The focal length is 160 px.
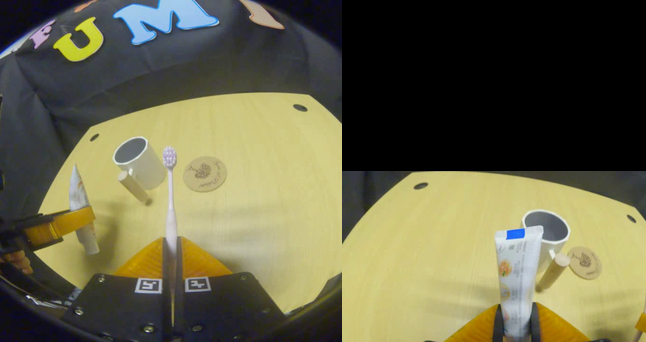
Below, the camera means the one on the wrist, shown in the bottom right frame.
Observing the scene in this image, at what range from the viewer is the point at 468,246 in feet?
1.07

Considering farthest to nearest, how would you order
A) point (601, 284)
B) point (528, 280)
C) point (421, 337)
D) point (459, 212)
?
point (459, 212) → point (601, 284) → point (421, 337) → point (528, 280)

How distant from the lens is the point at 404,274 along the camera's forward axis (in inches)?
10.75

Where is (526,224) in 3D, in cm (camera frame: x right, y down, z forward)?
(5.9, -6.4, 26.3)

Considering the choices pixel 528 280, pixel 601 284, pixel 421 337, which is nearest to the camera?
pixel 528 280

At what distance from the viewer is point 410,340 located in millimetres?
196

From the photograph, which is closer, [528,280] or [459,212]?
[528,280]

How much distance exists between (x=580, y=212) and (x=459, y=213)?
0.39 metres

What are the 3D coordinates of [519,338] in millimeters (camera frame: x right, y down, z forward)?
(19, 83, 116)

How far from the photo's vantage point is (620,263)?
0.32 meters

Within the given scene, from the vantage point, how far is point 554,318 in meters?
0.11

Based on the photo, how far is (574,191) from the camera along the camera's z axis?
21.21 inches

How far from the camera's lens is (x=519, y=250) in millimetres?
99

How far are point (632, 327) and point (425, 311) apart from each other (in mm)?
436

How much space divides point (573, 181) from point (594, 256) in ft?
1.48

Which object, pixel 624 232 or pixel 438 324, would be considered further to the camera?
pixel 624 232

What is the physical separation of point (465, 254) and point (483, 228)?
0.09 metres

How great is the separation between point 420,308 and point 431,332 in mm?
52

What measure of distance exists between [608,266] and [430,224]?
1.551 ft

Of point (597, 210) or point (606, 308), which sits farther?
point (597, 210)

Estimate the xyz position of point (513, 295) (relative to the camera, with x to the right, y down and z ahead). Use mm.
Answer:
(14, 34, 111)

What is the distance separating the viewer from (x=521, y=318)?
0.379 feet

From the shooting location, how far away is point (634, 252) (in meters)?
0.34
